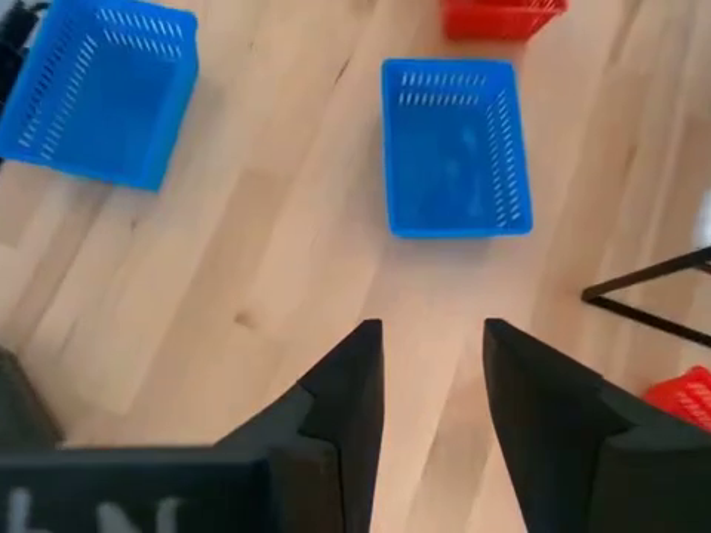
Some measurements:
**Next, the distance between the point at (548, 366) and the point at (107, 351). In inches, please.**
15.5 in

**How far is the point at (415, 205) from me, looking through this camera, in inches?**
17.0 in

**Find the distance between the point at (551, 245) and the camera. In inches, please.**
16.9 in

